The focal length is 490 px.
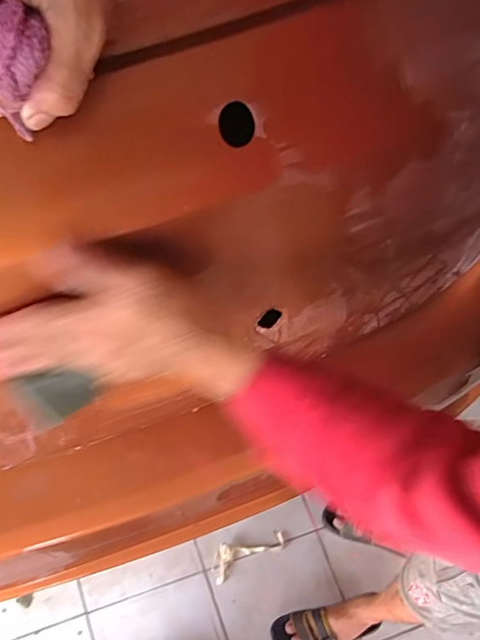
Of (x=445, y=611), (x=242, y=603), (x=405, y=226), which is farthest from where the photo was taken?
(x=242, y=603)

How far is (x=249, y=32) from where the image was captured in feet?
1.256

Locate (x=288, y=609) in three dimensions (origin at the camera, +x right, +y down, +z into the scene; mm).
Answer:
(119, 703, 1047)

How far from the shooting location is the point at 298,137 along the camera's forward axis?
15.85 inches

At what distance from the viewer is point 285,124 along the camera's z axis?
39.6 centimetres

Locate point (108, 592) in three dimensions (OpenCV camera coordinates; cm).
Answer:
(-31.7, 65.9, 105.0)

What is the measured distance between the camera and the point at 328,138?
412 mm

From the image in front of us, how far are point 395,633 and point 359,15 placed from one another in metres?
1.155

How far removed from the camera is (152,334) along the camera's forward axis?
1.231 ft

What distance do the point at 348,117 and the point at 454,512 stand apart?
29.4cm

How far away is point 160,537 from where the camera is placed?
31.71 inches

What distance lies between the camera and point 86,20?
0.305 metres

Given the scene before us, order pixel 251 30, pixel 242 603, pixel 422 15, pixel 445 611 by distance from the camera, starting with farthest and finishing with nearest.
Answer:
pixel 242 603 > pixel 445 611 > pixel 422 15 > pixel 251 30

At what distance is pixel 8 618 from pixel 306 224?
1.131 meters

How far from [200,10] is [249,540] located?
1071 millimetres

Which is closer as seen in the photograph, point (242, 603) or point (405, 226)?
point (405, 226)

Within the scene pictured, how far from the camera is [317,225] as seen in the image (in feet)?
1.494

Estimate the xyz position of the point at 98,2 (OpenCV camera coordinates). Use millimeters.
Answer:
(-73, -151, 306)

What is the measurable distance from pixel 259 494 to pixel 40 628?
66.2 centimetres

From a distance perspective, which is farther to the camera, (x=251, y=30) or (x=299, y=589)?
(x=299, y=589)

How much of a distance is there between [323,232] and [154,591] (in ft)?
3.218

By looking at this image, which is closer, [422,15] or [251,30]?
[251,30]

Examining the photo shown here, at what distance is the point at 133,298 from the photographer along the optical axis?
0.365m
